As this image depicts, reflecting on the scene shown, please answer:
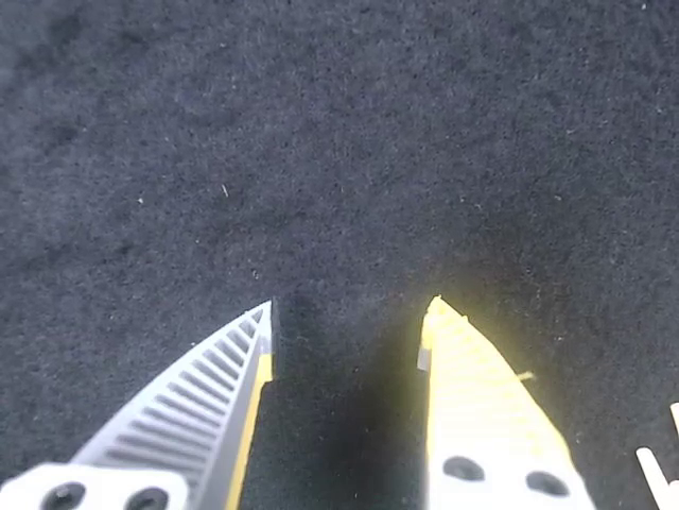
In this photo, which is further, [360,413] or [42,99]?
[360,413]

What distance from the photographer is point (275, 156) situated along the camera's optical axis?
13.1 cm

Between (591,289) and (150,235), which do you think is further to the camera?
(591,289)

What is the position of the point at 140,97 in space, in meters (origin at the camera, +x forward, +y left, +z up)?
(0.124, 0.048, 0.039)

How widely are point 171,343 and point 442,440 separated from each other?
0.265ft

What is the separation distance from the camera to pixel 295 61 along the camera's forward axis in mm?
129

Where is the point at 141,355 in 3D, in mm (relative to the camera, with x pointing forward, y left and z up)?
(131, 50, -29)

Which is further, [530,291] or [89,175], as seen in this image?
[530,291]

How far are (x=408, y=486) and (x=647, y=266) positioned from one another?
0.101 m

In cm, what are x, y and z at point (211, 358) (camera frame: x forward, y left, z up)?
(10.2, 2.4, -2.3)

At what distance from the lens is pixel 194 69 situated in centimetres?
12.5

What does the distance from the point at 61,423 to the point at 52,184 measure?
6.4 cm

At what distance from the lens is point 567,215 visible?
14.6 centimetres

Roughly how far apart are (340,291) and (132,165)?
0.065 metres

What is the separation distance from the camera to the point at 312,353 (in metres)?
0.138

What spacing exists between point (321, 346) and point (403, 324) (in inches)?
0.98

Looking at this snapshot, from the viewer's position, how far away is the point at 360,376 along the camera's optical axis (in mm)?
141

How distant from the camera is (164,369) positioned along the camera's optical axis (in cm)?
13.3

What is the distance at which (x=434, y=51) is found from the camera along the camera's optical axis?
0.439ft

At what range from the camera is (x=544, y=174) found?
0.470 feet

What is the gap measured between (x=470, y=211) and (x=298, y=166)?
0.170ft
